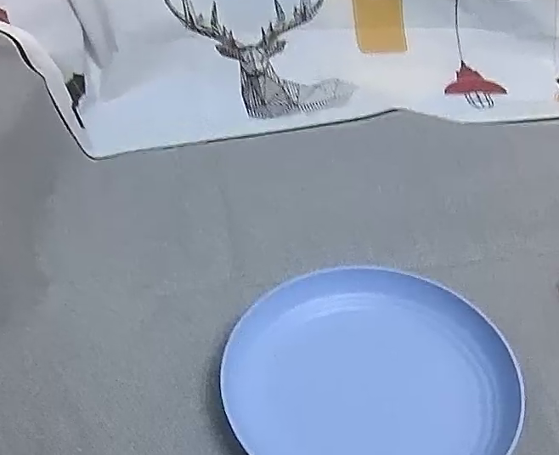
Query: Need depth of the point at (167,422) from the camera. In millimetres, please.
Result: The distance between the lens and the point at (167,422) is 378 mm.
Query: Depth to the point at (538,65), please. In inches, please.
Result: The range from the camera to the point at (538,65) is 29 in.
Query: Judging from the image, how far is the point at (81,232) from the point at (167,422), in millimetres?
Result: Straight-line distance, the point at (81,232) to the point at (167,422): 197 mm.
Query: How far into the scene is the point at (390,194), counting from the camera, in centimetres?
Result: The z-distance from the camera to the point at (390,194) is 57 cm.
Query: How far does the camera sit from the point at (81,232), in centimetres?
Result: The distance from the camera to the point at (81,232) is 50 cm.
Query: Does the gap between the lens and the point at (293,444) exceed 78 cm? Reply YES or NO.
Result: NO
